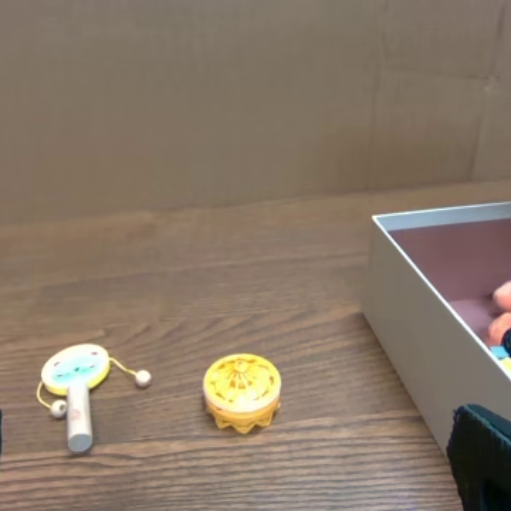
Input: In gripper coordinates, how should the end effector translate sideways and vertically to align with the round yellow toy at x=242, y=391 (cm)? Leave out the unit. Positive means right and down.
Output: [0.9, 13.7]
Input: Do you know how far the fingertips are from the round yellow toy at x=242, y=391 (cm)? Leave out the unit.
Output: 21.0
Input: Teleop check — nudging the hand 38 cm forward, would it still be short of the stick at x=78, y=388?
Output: No.
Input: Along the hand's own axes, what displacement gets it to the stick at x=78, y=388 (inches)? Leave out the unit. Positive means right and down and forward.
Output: [-4.1, 5.9, 6.9]
